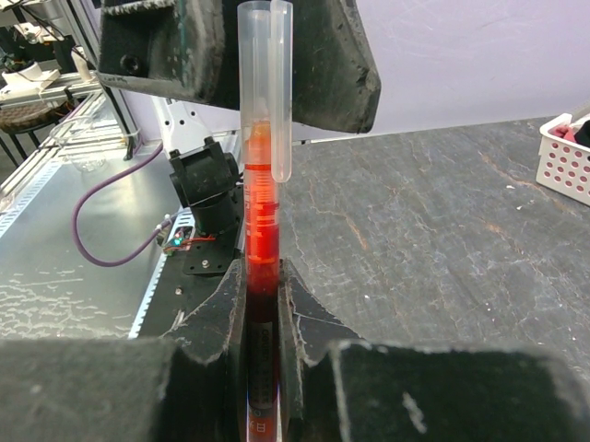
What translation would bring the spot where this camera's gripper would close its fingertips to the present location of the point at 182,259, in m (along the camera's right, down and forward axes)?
(-0.152, 0.039, 0.423)

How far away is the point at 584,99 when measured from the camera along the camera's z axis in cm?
77.6

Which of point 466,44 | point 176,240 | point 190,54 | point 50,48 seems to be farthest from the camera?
point 50,48

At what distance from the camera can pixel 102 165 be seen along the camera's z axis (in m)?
0.82

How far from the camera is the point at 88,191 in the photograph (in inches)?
29.23

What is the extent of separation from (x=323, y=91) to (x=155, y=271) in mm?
510

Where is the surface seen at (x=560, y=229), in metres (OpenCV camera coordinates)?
(0.333, 0.011, 0.522)

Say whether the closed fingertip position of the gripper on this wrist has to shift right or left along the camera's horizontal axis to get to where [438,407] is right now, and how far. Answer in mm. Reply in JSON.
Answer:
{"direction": "right", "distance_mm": 23}

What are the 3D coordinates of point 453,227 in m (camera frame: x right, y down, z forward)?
(0.212, 0.009, 0.552)

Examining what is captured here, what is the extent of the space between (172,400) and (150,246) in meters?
0.61

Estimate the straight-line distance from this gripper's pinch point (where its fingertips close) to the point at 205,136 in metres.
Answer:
0.40

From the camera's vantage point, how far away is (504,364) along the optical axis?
3.4 centimetres

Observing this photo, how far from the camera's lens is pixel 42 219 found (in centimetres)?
70.2

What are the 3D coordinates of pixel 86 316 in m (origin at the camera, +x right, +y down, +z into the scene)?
(-0.281, 0.129, 0.516)

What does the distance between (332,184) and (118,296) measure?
0.37 metres

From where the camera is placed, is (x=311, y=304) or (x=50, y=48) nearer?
(x=311, y=304)

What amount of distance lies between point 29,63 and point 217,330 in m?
1.48

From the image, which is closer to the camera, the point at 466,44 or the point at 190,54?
the point at 190,54

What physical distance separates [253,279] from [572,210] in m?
0.57

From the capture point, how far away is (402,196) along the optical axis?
61.5 centimetres

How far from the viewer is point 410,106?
79.8 centimetres

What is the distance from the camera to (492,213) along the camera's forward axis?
56.1cm

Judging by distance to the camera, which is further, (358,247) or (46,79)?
(46,79)

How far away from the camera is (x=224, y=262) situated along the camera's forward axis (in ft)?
1.80

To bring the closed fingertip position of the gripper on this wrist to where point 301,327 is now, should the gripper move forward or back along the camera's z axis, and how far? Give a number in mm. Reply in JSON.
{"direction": "back", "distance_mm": 65}

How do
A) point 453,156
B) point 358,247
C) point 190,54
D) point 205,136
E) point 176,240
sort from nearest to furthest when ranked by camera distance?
point 190,54, point 205,136, point 358,247, point 176,240, point 453,156

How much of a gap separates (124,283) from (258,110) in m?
0.52
